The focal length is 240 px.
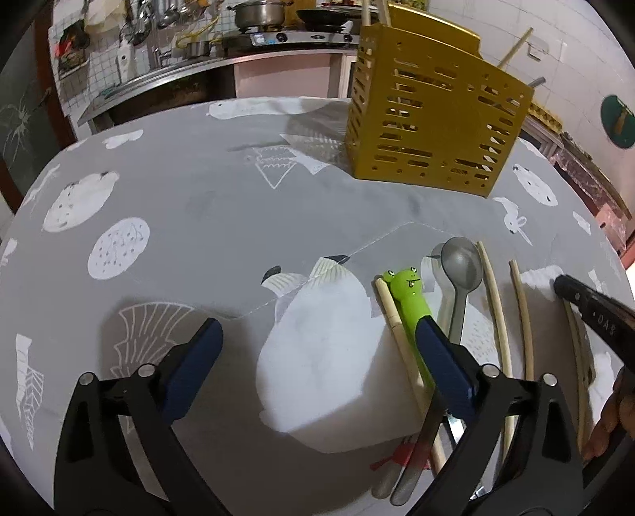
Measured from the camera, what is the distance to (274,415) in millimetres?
92

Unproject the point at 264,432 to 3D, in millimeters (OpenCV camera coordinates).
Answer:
(-24, 80, 87)

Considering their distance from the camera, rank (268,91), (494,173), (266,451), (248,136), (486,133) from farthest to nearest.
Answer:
(268,91) > (248,136) > (494,173) > (486,133) > (266,451)

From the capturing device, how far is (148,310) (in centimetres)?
11.6

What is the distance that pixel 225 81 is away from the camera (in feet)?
2.471

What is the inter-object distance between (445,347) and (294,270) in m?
0.091

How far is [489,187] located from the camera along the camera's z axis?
19.9 cm

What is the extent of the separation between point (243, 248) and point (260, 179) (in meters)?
0.068

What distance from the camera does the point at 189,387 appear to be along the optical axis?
0.238ft

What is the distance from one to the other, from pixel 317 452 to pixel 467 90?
0.243m

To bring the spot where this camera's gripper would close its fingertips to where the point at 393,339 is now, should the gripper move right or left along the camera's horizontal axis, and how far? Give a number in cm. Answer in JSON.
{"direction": "right", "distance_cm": 4.0}

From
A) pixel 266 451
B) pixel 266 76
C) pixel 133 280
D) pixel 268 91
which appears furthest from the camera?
pixel 268 91

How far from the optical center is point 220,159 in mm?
202

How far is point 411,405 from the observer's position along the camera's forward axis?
0.320ft

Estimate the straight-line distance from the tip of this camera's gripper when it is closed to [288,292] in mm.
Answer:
21

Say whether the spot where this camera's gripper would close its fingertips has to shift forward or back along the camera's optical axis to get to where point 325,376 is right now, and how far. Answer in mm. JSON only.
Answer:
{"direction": "back", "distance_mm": 24}

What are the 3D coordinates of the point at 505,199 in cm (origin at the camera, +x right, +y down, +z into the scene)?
(20.8, -5.9, 20.8)

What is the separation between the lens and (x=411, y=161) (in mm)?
185

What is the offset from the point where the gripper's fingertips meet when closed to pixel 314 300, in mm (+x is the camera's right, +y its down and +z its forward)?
(-1, -9, 0)

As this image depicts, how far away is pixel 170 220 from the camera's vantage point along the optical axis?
15.7cm

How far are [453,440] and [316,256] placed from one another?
13.4 centimetres

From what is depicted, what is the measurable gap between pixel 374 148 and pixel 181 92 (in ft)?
3.030

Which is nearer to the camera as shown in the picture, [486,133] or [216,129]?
[486,133]

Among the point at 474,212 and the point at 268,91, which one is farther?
the point at 268,91

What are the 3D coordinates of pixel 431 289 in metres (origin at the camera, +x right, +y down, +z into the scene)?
(0.070, 0.022, 0.138)

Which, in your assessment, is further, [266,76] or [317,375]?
[266,76]

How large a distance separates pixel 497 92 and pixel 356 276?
0.610 ft
